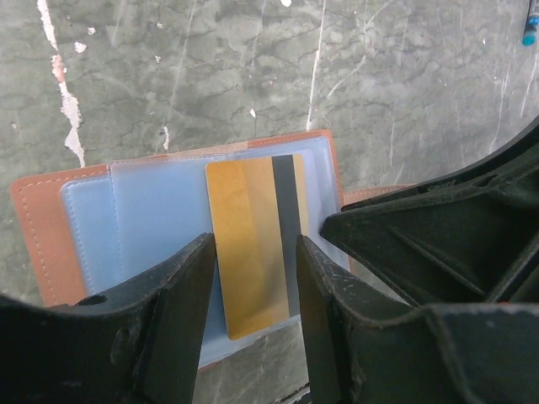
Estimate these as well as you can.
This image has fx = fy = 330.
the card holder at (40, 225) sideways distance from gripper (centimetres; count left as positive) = +9
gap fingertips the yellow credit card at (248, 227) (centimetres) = 2
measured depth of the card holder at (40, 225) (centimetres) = 13
